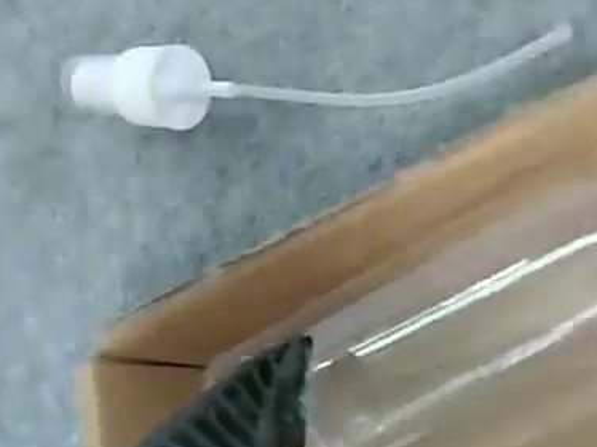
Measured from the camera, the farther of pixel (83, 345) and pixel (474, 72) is pixel (83, 345).
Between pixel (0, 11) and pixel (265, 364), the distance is 7.7 inches.
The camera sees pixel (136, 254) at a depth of 8.1 inches.
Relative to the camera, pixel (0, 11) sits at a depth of 10.3 inches.
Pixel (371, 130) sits 6.9 inches from the camera.
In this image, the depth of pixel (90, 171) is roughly 8.7 inches.
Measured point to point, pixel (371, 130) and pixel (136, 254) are 3.0 inches apart.
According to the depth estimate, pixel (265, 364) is 4.7 inches from the camera.
